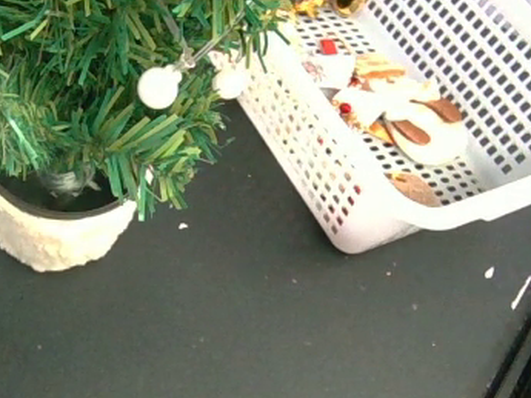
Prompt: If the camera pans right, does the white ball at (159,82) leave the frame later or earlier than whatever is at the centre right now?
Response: Earlier

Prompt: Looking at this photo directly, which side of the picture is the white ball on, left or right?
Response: Left

